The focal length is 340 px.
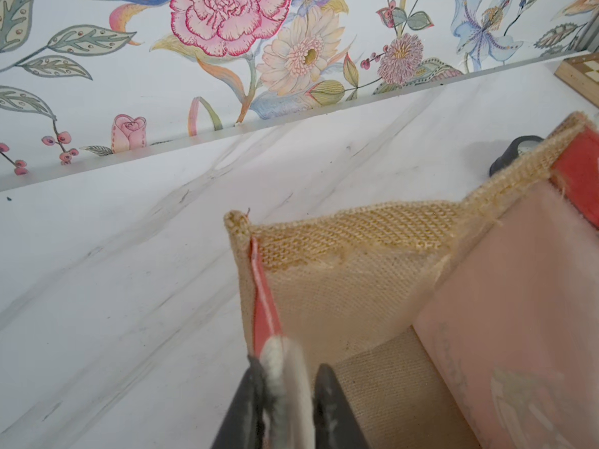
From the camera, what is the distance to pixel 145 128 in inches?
17.81

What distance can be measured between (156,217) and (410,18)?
0.458 m

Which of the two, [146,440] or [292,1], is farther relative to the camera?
[292,1]

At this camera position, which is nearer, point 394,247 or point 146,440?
point 394,247

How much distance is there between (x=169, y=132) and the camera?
47.1 centimetres

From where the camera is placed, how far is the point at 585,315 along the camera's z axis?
17.8cm

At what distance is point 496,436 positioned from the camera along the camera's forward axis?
0.259m

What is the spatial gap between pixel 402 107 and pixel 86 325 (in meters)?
0.496

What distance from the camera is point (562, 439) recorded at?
207mm

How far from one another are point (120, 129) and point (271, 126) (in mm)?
204

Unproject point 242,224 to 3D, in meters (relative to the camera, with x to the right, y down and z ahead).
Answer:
(-0.021, 0.000, 0.125)

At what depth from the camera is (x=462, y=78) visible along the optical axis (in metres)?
0.628

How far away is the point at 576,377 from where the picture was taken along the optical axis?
7.47 inches

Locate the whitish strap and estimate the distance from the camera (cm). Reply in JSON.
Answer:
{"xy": [290, 401], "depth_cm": 8.9}

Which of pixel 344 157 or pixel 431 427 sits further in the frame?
pixel 344 157

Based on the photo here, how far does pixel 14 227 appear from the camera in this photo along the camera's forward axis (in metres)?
0.375

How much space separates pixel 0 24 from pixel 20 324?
274 millimetres

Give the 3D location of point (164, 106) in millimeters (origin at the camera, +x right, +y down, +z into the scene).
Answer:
(-181, -148, 441)
